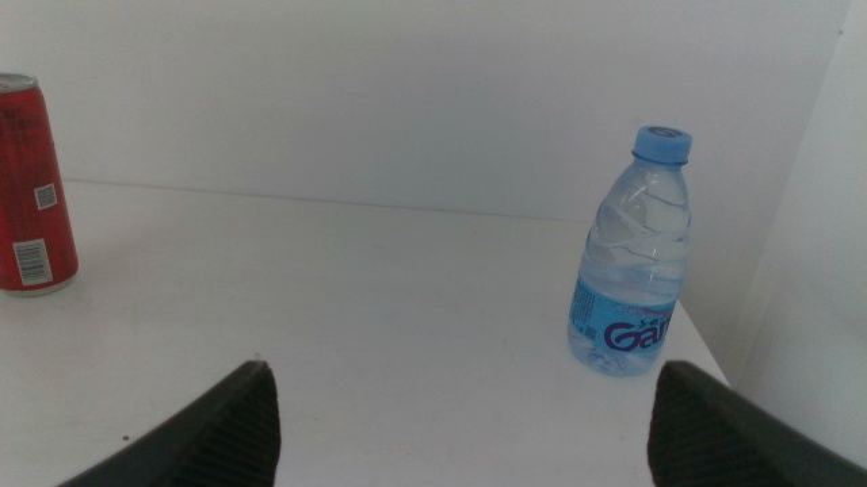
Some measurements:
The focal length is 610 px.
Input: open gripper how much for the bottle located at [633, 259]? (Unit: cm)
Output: about 6.2 cm
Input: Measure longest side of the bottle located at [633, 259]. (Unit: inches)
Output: about 6.5 in
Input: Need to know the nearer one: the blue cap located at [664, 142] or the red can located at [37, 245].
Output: the blue cap
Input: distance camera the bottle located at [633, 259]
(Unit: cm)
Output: about 37.2 cm
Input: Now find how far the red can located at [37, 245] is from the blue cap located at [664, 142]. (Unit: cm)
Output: about 42.1 cm
